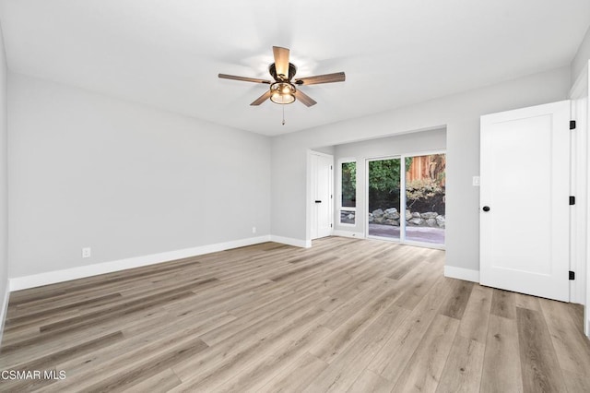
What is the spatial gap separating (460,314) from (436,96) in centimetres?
290

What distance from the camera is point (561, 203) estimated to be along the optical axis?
2682 millimetres

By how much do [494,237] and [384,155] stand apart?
3.33 meters

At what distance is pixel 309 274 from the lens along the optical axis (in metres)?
3.53

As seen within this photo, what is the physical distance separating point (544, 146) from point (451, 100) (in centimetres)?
124

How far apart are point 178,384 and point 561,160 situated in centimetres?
415

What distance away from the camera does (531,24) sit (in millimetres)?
2100

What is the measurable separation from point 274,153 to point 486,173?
420cm

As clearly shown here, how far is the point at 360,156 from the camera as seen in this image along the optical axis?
6.41 meters

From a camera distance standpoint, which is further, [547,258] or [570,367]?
[547,258]

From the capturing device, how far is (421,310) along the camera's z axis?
2.46 m

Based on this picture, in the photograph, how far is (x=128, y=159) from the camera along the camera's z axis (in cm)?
377

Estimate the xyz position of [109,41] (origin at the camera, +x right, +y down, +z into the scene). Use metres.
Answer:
(-1.78, -1.48, 2.32)

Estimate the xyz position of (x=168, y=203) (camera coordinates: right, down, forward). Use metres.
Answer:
(-2.22, 0.12, 4.24)

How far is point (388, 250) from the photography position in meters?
5.07

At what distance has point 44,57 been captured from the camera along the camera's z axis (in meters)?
2.61

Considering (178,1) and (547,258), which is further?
(547,258)

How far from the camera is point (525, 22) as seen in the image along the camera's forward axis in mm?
2078

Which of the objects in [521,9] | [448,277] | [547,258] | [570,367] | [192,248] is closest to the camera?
[570,367]

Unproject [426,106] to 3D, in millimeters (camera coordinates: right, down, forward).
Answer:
(2010, -1375, 3709)

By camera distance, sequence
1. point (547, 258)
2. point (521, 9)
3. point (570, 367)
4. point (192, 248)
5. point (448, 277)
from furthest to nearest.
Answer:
point (192, 248)
point (448, 277)
point (547, 258)
point (521, 9)
point (570, 367)

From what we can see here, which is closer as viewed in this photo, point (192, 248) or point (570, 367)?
point (570, 367)

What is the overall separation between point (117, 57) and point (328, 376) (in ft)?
11.6
